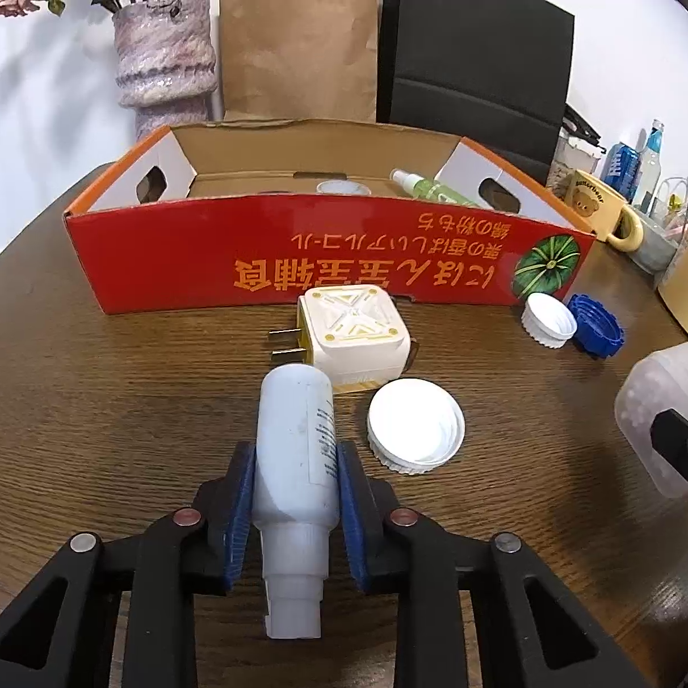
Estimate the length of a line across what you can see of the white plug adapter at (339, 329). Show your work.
Physical span ~ 4.8 cm
Edge pixels: (335, 286), (346, 392)
Apparent span = sqrt((346 - 335)**2 + (392 - 286)**2) = 107 px
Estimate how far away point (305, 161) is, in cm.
32.7
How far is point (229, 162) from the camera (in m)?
0.322
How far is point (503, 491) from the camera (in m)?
0.124
